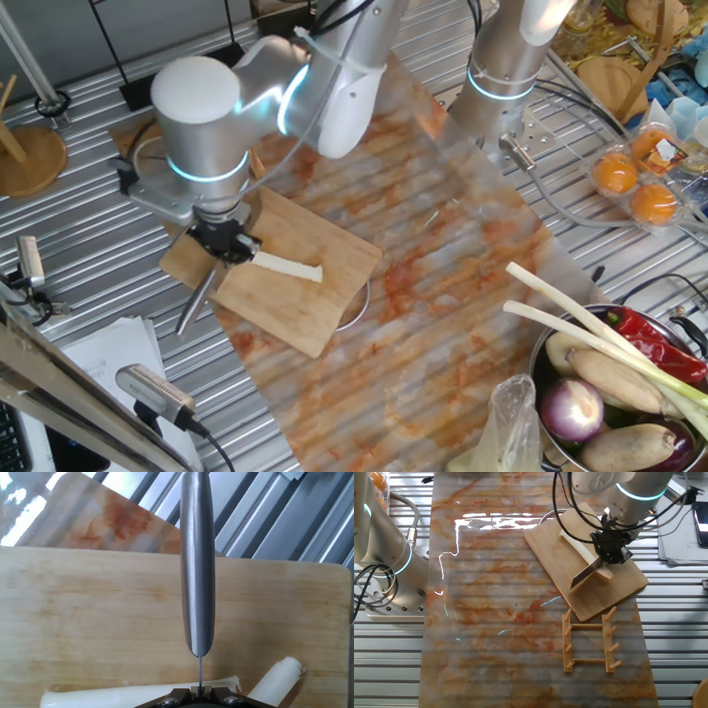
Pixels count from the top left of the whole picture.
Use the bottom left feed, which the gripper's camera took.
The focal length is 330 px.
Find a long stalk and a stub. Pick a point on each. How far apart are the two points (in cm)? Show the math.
Long stalk: at (117, 700), depth ≈ 27.5 cm
Stub: at (279, 680), depth ≈ 28.1 cm
Gap across the image ≈ 13.6 cm
Depth gap = 28.1 - 27.5 = 0.6 cm
Total distance = √(gap across the image² + depth gap²) = √(13.6² + 0.6²) = 13.6 cm
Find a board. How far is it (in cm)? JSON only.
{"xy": [80, 618], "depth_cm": 29.1}
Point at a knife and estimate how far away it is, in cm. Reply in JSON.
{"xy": [196, 567], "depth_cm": 15.5}
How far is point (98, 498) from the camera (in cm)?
31.5
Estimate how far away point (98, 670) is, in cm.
29.0
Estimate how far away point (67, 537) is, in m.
0.312
